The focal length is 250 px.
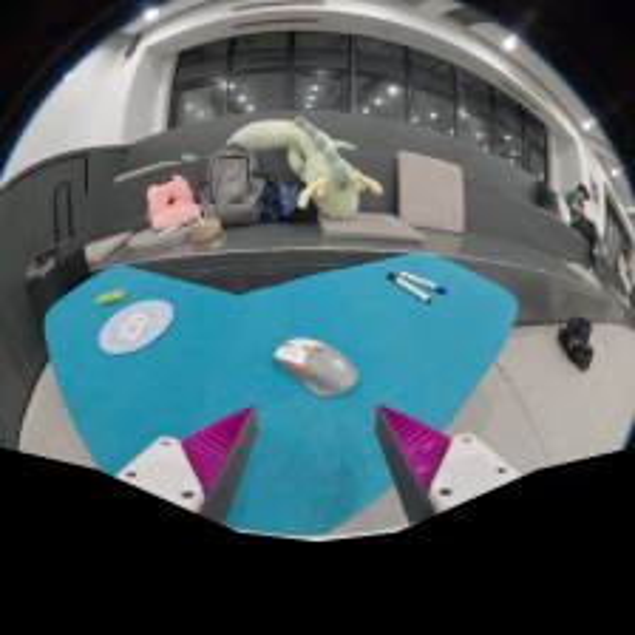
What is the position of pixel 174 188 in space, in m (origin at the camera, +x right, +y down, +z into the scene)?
(-0.785, -0.701, 1.053)

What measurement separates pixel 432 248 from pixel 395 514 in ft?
3.293

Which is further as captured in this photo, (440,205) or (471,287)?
(440,205)

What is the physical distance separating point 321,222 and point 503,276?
3.035ft

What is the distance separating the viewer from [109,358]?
1.114 ft

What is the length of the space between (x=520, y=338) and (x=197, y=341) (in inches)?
63.24

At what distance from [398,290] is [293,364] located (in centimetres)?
36.9

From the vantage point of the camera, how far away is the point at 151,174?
1.036m

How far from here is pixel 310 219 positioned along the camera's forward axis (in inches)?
49.91

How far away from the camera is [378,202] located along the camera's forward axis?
4.324 ft

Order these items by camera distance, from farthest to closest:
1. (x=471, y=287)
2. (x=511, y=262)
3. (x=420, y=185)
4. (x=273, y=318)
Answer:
(x=420, y=185), (x=511, y=262), (x=471, y=287), (x=273, y=318)

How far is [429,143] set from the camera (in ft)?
5.066

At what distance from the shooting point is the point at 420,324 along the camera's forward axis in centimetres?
47.1

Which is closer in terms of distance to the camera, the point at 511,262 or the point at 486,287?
the point at 486,287

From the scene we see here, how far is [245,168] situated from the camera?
1045 mm

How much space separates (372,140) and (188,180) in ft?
4.528

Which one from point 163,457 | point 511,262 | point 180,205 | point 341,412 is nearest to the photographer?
point 163,457

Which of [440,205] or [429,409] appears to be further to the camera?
[440,205]

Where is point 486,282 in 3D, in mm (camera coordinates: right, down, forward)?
(575, -118, 700)

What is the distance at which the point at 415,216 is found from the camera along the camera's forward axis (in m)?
1.272

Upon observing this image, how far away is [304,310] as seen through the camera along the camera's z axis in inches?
19.69

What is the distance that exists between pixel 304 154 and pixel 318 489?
130.5 cm

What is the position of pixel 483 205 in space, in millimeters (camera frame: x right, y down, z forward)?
(1154, -774, 1307)
